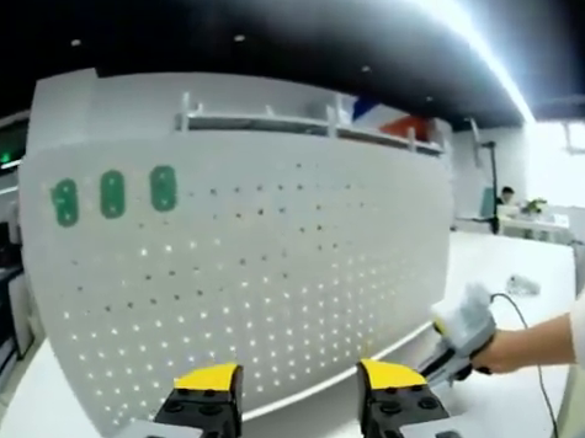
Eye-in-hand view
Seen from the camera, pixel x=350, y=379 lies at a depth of 36.4 cm.
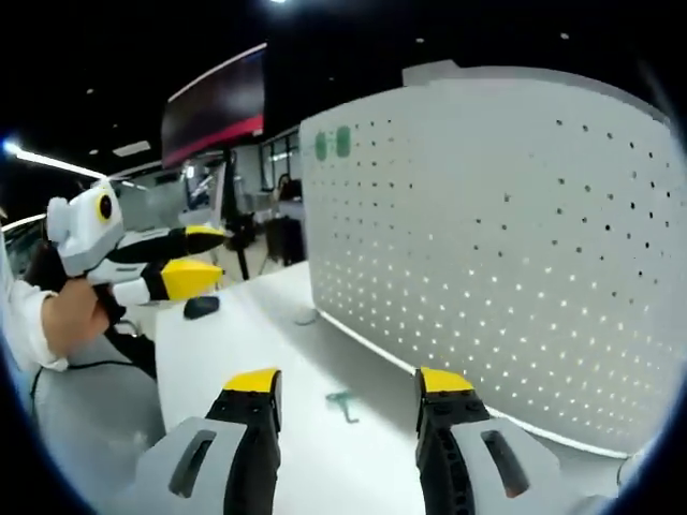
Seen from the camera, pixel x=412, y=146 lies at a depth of 20.8 cm.
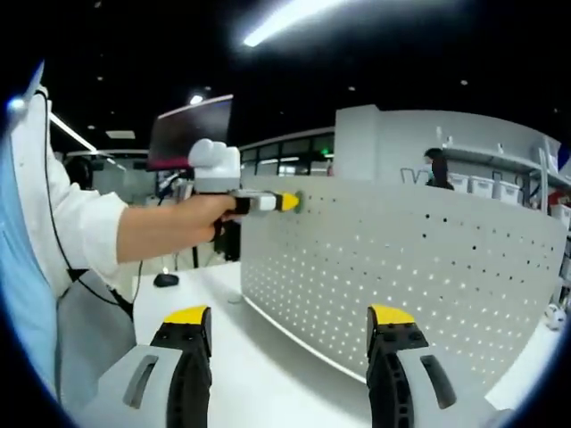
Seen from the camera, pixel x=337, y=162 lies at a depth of 287.1 cm.
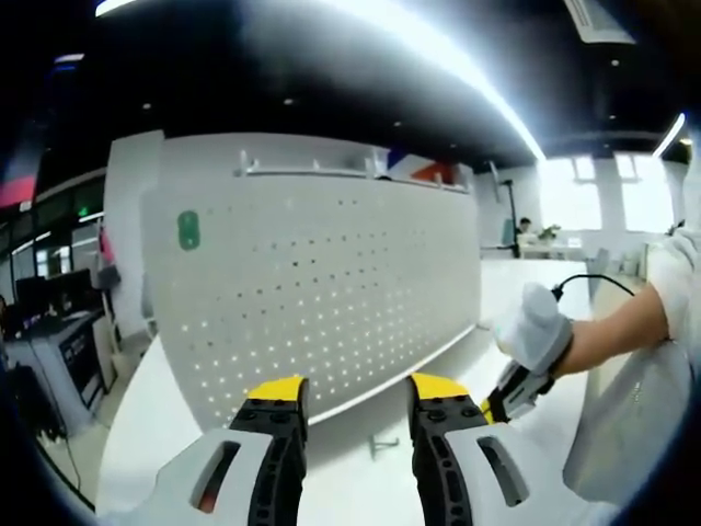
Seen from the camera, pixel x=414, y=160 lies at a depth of 394.4 cm.
